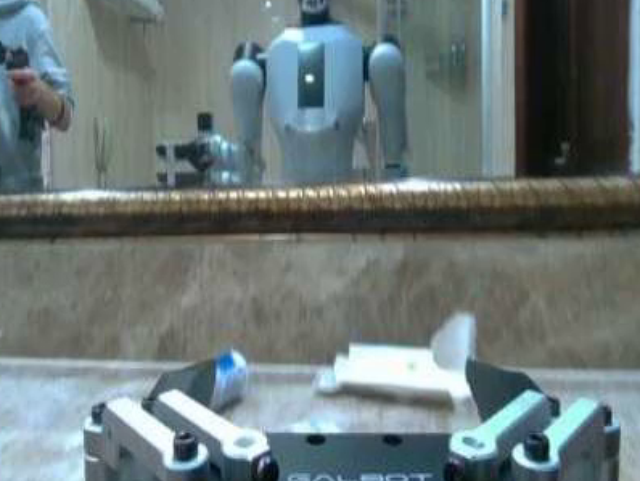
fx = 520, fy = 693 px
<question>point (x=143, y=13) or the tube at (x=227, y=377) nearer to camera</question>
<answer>the tube at (x=227, y=377)</answer>
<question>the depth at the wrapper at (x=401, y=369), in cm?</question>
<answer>60.1 centimetres</answer>
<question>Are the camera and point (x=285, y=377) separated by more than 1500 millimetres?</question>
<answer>no</answer>
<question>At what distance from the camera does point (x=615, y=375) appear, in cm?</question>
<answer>62.5 centimetres</answer>
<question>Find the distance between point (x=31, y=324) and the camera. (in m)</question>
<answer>0.728 metres</answer>
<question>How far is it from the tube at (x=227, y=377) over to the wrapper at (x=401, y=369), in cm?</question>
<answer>19.4 centimetres</answer>
